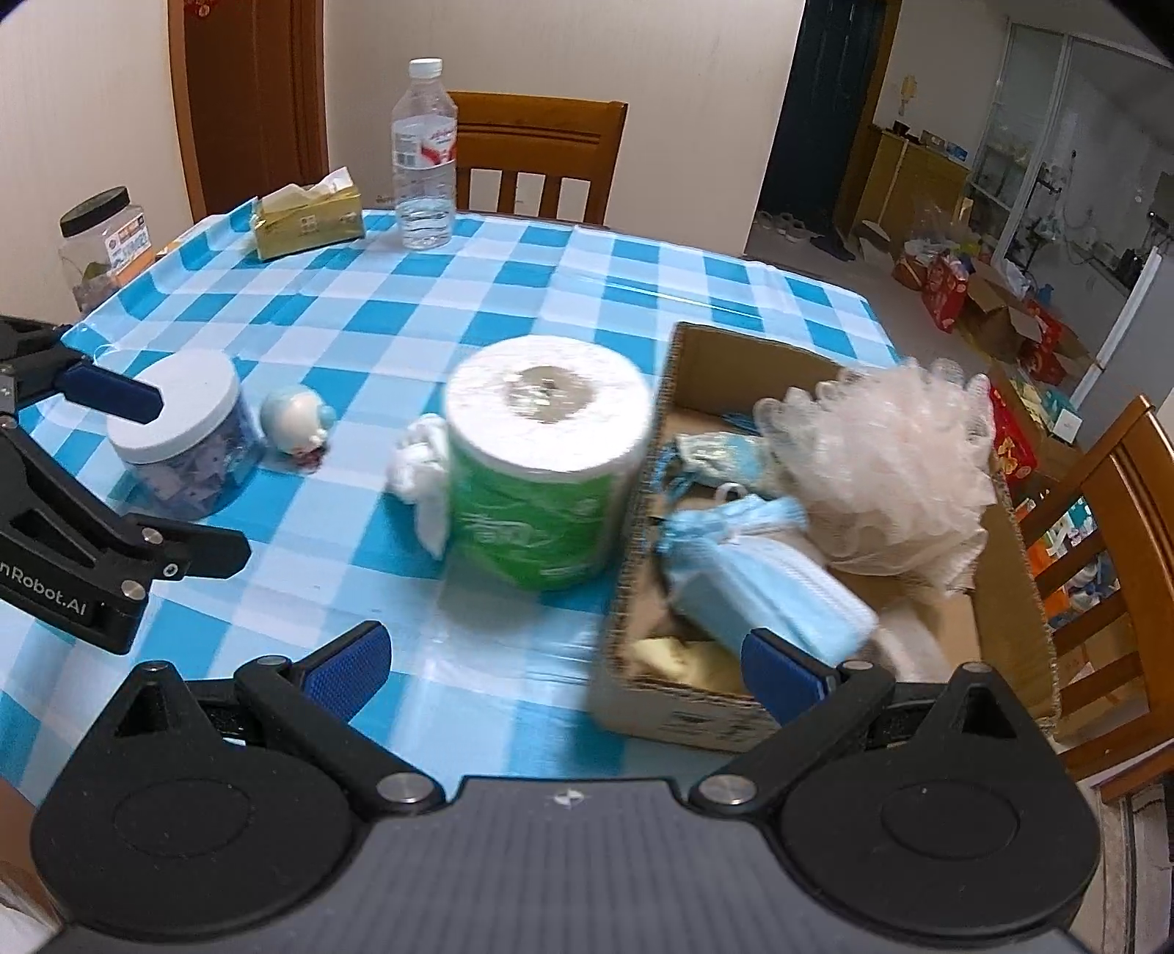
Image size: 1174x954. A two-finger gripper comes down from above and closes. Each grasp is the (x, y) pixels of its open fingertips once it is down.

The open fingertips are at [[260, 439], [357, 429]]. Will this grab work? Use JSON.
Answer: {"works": false, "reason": "blocked"}

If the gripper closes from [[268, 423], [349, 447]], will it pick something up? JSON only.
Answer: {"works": false, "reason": "blocked"}

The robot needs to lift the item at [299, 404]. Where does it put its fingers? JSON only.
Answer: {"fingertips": [[291, 481], [326, 395]]}

